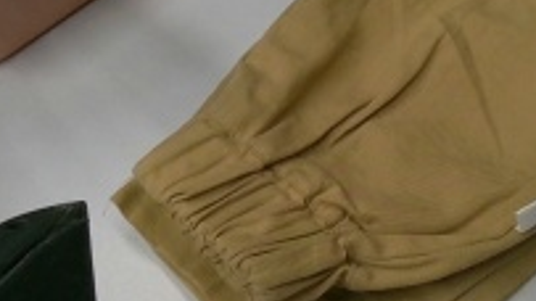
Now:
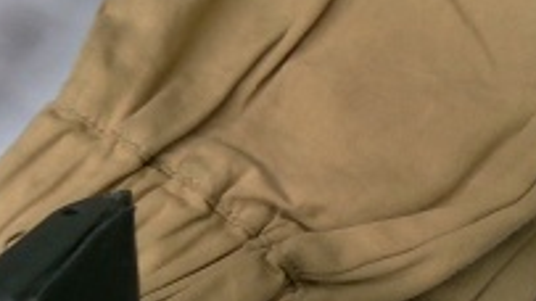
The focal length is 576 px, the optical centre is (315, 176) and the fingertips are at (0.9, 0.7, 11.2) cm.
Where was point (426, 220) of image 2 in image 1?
[440, 239]
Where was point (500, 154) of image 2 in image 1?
[493, 210]
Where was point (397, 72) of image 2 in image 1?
[438, 145]
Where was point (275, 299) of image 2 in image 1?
[338, 266]
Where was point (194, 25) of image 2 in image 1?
[308, 84]
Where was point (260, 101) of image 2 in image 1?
[344, 144]
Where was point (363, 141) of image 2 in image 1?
[408, 183]
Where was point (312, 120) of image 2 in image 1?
[378, 163]
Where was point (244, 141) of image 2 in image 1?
[331, 167]
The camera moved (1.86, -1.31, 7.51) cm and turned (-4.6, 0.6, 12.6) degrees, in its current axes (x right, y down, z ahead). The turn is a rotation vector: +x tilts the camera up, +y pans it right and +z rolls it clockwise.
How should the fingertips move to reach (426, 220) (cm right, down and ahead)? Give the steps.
Same point in image 1: (440, 239)
Lens distortion: small
Corrected for the turn = (440, 239) rotated by (4.6, -0.6, -12.6) degrees = (439, 165)
Shift in y = 165 - 220 = -55 px
Pixels from centre = 165 - 176 = -11 px
Depth = (focal length * move down - pixels from centre * move ahead) / shift = (576 * (-1.31) - (-11) * 7.51) / (-55) = (-754.56 - (-82.61)) / (-55) = -671.95 / (-55) = 12.2 cm
Right of the camera = (x - centre x) * depth / focal length = (426 - 315) * 12.2 / 576 = 2.4 cm
Down from the camera = (y - centre y) * depth / focal length = (220 - 176) * 12.2 / 576 = 0.9 cm
From the fingertips = (right, down, depth) - fingertips = (2.4, 0.9, 12.2) - (0.9, 0.7, 11.2) = (1.5, 0.2, 1.0) cm
Between the fingers? maybe
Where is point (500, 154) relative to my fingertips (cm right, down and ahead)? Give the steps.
Same point in image 1: (493, 210)
Lens distortion: small
Corrected for the turn = (493, 210) rotated by (4.6, -0.6, -12.6) degrees = (485, 125)
Shift in y = 125 - 154 = -29 px
Pixels from centre = 125 - 176 = -51 px
Depth = (focal length * move down - pixels from centre * move ahead) / shift = (576 * (-1.31) - (-51) * 7.51) / (-29) = (-754.56 - (-383.01)) / (-29) = -371.55 / (-29) = 12.8 cm
Right of the camera = (x - centre x) * depth / focal length = (500 - 315) * 12.8 / 576 = 4.1 cm
Down from the camera = (y - centre y) * depth / focal length = (154 - 176) * 12.8 / 576 = -0.5 cm
From the fingertips = (right, down, depth) - fingertips = (4.1, -0.5, 12.8) - (0.9, 0.7, 11.2) = (3.2, -1.2, 1.6) cm
Between the fingers? no
